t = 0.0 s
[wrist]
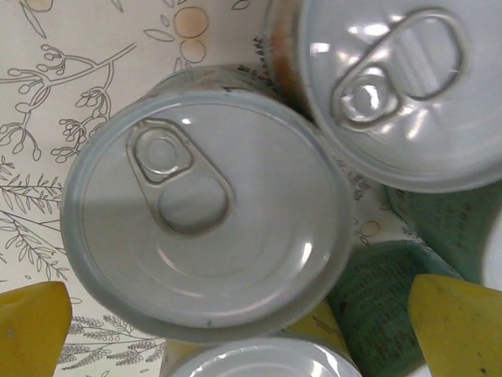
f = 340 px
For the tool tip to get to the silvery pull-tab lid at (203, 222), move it 0.9 centimetres left, 2.2 centimetres up and 0.2 centimetres forward.
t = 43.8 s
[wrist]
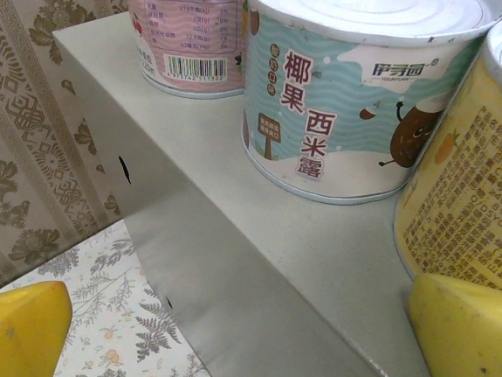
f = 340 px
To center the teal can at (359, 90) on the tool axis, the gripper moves 3.2 centimetres right and 5.1 centimetres up.
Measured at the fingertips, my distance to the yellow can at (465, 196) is 6.2 centimetres.
